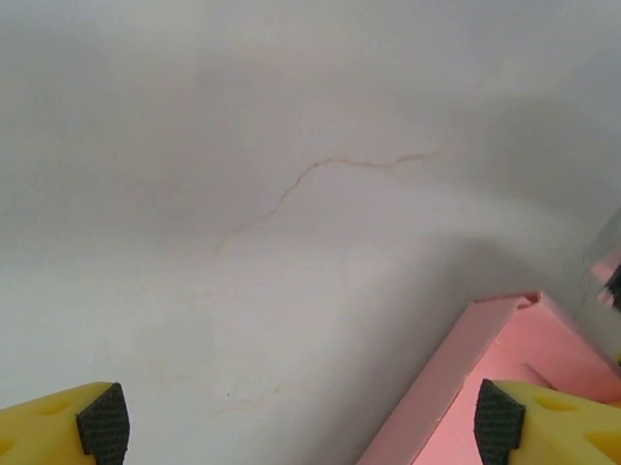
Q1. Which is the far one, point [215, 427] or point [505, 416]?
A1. Point [215, 427].

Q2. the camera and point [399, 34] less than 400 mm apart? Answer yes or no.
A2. Yes.

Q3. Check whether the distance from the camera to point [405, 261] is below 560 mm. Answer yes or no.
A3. Yes.

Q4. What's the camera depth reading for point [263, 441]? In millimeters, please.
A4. ~199 mm.

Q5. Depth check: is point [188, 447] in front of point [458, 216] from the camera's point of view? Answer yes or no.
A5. Yes.

